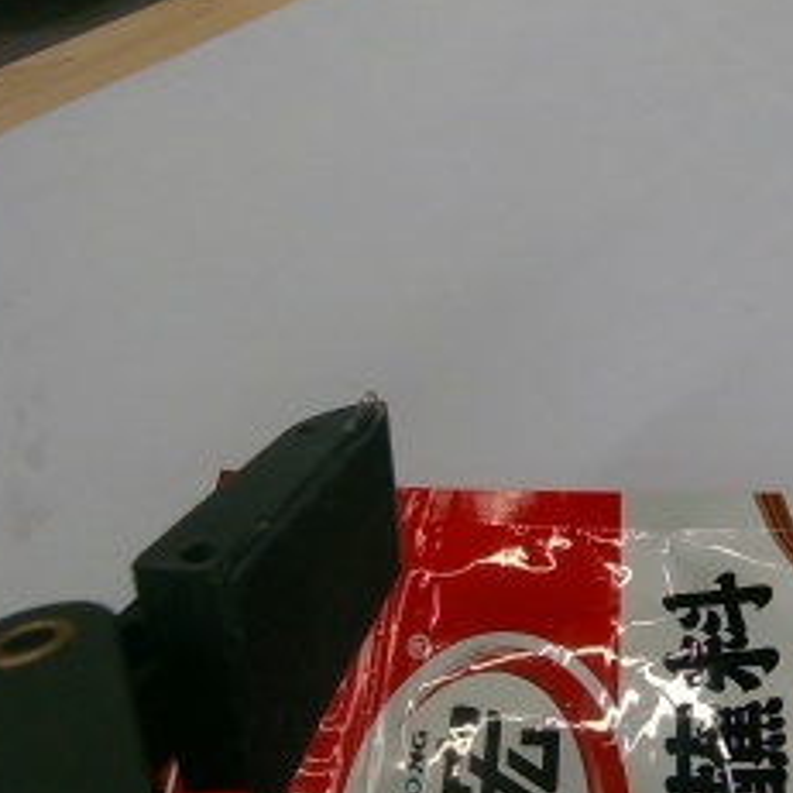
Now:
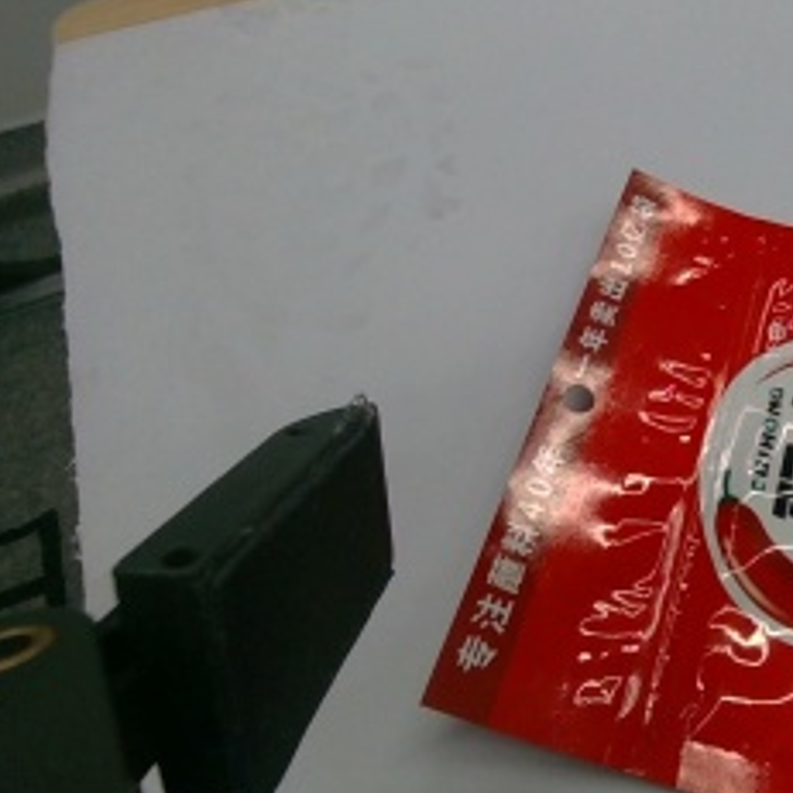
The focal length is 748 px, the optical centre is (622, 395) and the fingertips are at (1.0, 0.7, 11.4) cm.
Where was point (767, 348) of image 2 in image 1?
[406, 673]
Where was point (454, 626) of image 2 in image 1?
out of view
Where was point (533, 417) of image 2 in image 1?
out of view
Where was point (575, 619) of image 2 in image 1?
out of view
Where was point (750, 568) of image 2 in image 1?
out of view
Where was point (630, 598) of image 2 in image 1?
out of view
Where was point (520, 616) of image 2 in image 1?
out of view
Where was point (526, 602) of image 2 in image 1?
out of view
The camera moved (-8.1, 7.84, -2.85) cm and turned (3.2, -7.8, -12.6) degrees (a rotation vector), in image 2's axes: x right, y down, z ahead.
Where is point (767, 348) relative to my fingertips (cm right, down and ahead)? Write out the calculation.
Match in image 1: (406, 673)
Lens distortion: small
With the camera's turn undone = (406, 673) rotated by (-3.2, 7.8, 12.6) degrees = (450, 668)
Disparity in y = 668 - 348 = 320 px
Pixels from centre = 668 - 395 = 273 px
Depth = (focal length · move down - pixels from centre · move ahead) / disparity = (748 · 7.84 - 273 · (-2.85)) / 320 = (5864.32 - (-778.05)) / 320 = 6642.37 / 320 = 20.8 cm
Right of the camera = (x - centre x) · depth / focal length = (767 - 622) · 20.8 / 748 = 4.0 cm
Down from the camera = (y - centre y) · depth / focal length = (348 - 395) · 20.8 / 748 = -1.3 cm
Offset = (right, down, depth) - fingertips = (4.0, -1.3, 20.8) - (1.0, 0.7, 11.4) = (3.0, -2.0, 9.4) cm
Between the fingers? no
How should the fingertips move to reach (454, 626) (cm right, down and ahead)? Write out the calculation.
Match in image 1: out of view, so can't triangulate
Depth by eye ≈ 15.6 cm
Right of the camera = (x - centre x) · depth / focal length = (454 - 622) · 15.6 / 748 = -3.5 cm
Down from the camera = (y - centre y) · depth / focal length = (626 - 395) · 15.6 / 748 = 4.8 cm
Offset = (right, down, depth) - fingertips = (-3.5, 4.8, 15.6) - (1.0, 0.7, 11.4) = (-4.5, 4.1, 4.2) cm
Between the fingers? no
